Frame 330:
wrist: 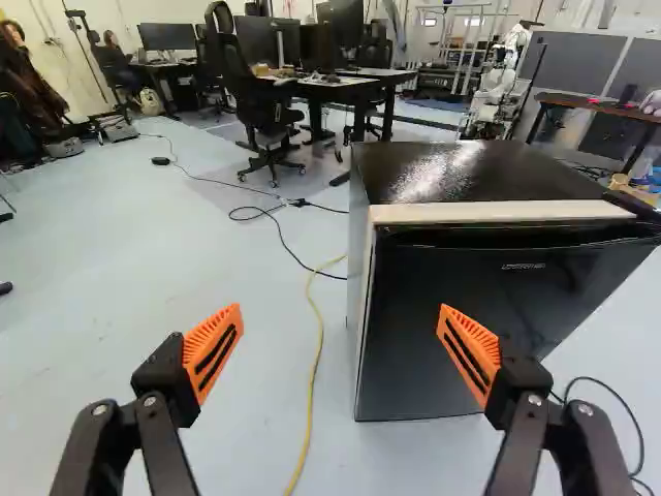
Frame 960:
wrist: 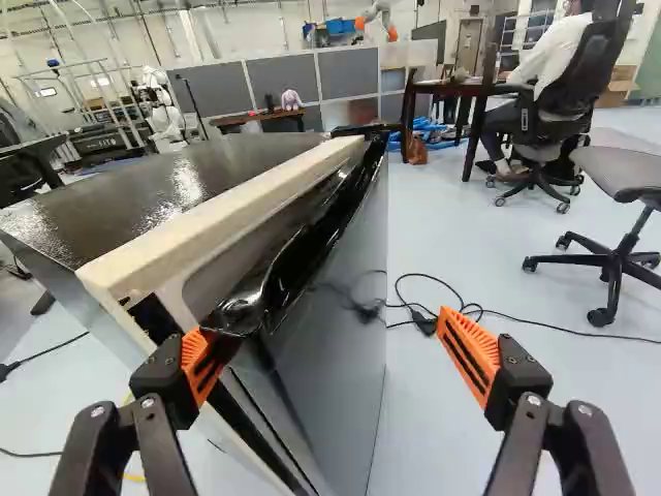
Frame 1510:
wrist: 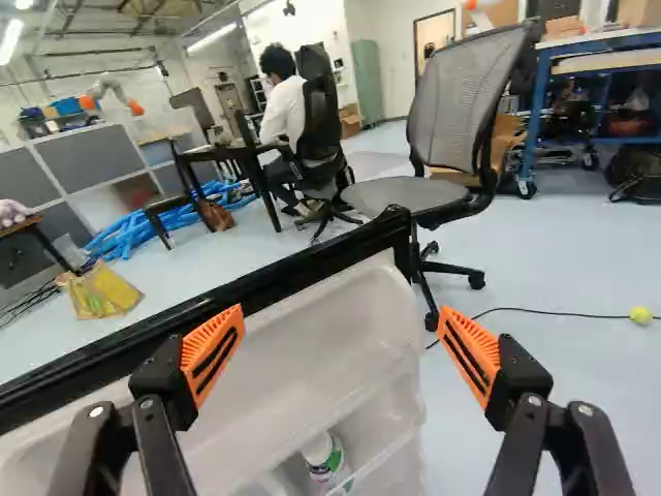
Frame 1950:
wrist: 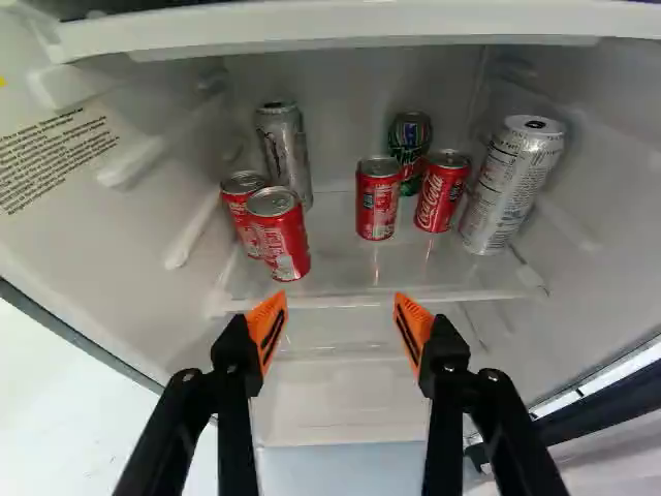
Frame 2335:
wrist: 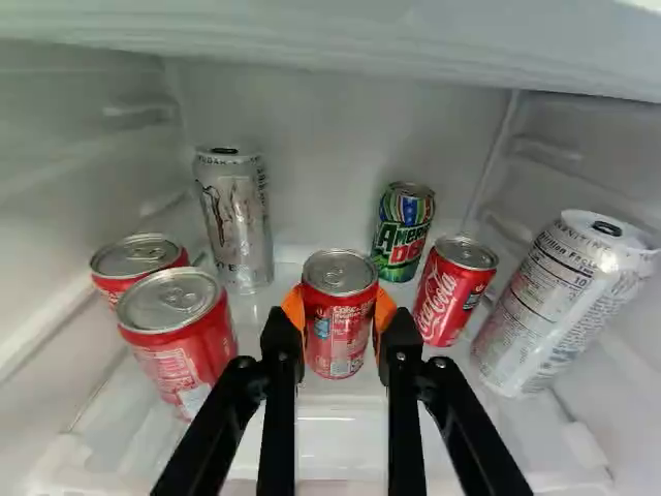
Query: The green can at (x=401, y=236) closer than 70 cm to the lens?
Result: Yes
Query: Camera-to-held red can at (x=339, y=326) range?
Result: Estimated at 15.4 cm.
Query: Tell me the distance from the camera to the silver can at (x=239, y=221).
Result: 23.6 cm.
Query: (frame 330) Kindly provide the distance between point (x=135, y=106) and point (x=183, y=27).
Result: I'd say 208.3 cm.
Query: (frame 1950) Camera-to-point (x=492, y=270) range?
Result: Maybe 32.7 cm.
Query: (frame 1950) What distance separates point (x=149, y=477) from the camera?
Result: 7.8 cm or so.
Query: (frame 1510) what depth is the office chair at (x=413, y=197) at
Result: 96.8 cm.
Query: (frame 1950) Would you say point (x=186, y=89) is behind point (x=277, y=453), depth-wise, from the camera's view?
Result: No
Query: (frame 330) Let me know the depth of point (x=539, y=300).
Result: I'd estimate 43.5 cm.
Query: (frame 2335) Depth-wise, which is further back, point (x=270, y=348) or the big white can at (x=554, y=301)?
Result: I'd go with the big white can at (x=554, y=301).
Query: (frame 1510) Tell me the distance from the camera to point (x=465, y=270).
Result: Depth: 122.6 cm.
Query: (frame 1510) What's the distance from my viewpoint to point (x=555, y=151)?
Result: Roughly 235.1 cm.
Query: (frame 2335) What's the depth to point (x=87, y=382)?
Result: The camera is 18.0 cm from point (x=87, y=382).
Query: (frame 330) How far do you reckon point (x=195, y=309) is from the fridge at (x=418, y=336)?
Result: Best guess: 110.7 cm.
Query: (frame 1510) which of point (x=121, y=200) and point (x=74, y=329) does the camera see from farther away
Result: Looks like point (x=121, y=200).
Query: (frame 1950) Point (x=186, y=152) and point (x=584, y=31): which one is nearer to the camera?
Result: I'd say point (x=584, y=31).
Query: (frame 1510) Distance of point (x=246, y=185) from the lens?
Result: The camera is 347.2 cm from point (x=246, y=185).
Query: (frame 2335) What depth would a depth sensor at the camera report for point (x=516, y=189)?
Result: Somewhere near 27.7 cm.
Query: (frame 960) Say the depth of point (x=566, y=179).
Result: The camera is 191.6 cm from point (x=566, y=179).
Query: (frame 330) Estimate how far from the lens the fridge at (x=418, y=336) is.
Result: The camera is 49.0 cm from the fridge at (x=418, y=336).
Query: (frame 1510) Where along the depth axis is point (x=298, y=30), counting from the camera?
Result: About 550.2 cm from the camera.
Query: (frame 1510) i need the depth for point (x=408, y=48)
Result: Depth: 577.4 cm.
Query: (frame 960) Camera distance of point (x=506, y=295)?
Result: The depth is 115.8 cm.
